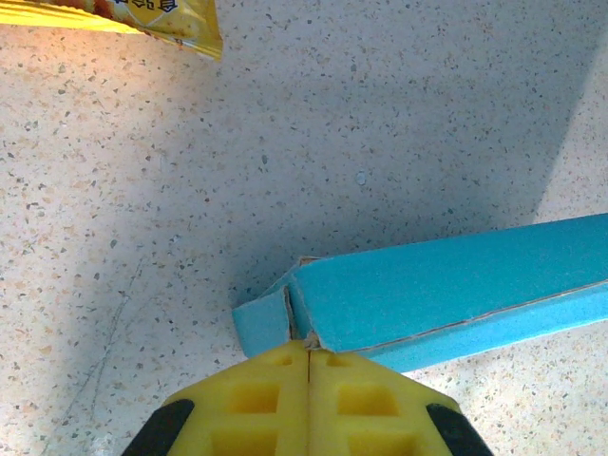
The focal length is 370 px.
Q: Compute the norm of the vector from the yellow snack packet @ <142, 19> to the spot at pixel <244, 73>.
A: 6.1 cm.
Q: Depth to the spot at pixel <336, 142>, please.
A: 23.4 cm.
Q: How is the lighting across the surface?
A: It is uneven, with a broad shadow across the middle and brighter areas at the sides.
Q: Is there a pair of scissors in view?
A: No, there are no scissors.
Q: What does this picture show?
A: A yellow gripper is at the end of a long blue cardboard box on a speckled surface, with part of a yellow packet at the top left.
